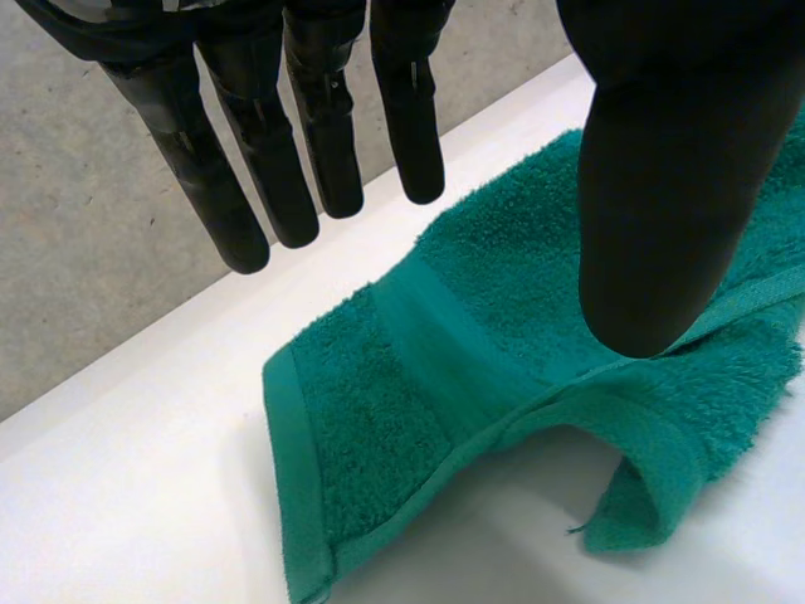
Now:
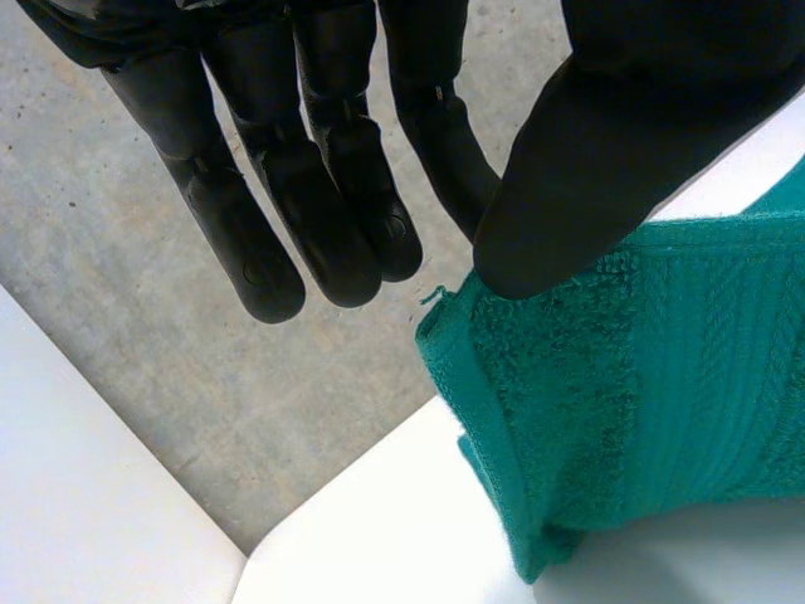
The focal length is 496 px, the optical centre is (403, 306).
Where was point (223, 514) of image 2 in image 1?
out of view
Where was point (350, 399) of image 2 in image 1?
[69, 305]
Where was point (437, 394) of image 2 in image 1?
[179, 306]
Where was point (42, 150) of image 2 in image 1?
out of view
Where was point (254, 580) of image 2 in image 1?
out of view
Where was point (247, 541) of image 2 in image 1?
out of view
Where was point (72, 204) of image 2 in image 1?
out of view
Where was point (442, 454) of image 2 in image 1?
[163, 357]
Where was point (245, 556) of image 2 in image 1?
out of view
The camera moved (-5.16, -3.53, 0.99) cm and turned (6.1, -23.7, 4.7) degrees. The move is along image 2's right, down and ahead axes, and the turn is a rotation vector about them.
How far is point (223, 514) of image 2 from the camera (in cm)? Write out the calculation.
In image 1: out of view, so can't triangulate
Depth by eye: about 63.7 cm
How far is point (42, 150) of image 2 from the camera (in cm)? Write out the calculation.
In image 1: out of view, so can't triangulate
Depth by eye: about 58.5 cm
